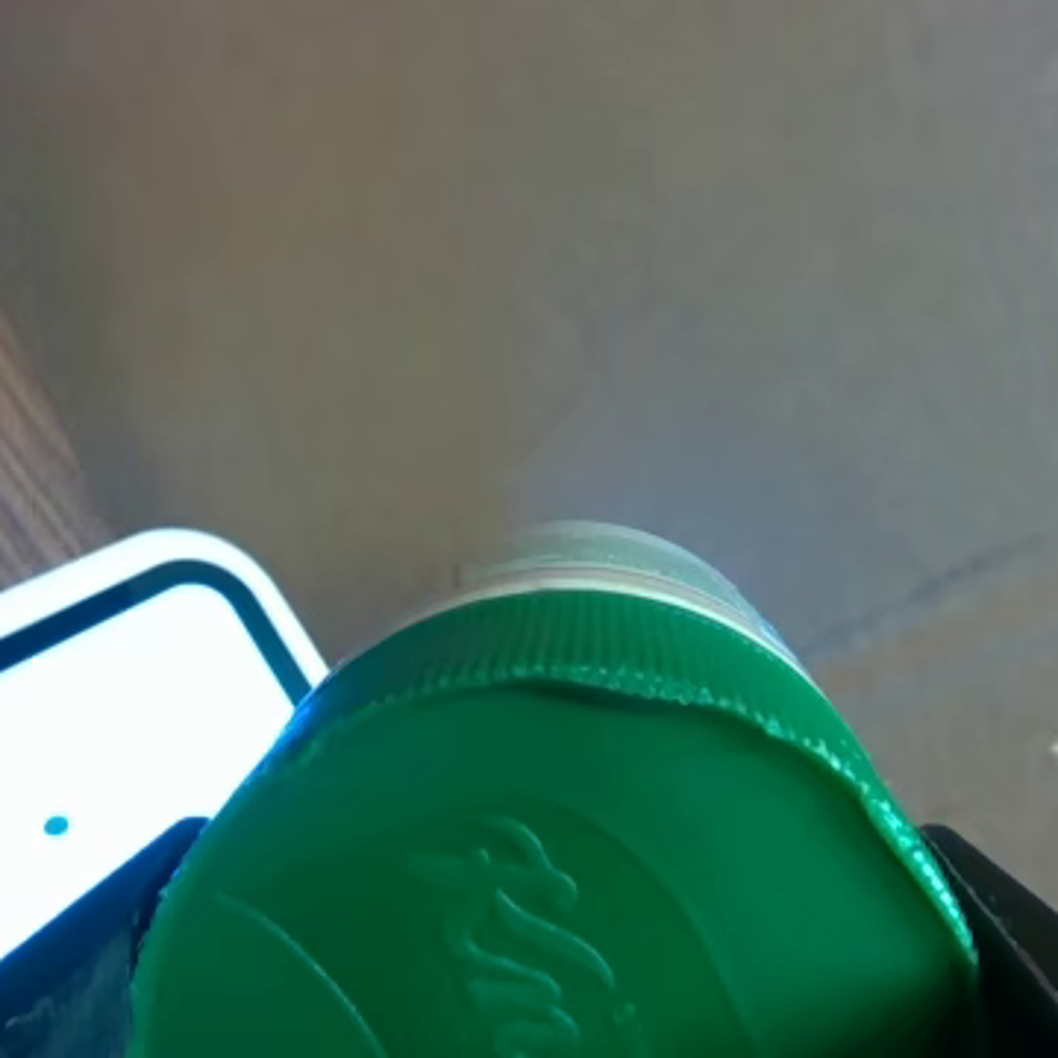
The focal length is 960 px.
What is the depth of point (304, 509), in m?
0.29
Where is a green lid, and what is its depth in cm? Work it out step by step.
Position in the image: (559, 850)
Endpoints: (213, 824), (906, 824)
Size in pixels = 906 − 213 = 693 px
Physical size ≈ 5.2 cm
Distance from the camera = focal length × physical size / size in pixels = 960 × 5.2 / 693 = 7.2 cm
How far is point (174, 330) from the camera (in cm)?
30.8
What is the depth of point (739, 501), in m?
0.24
